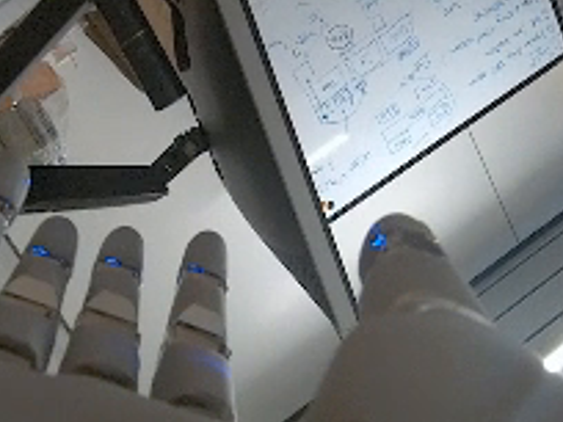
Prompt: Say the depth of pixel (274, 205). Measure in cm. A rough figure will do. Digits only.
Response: 62

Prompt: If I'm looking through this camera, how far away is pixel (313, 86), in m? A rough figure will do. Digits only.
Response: 2.12

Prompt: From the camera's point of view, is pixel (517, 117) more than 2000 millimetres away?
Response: yes

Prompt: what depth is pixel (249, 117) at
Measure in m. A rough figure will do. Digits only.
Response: 0.58

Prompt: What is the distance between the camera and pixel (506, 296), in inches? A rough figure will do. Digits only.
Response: 101

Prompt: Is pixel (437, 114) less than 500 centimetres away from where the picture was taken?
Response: yes

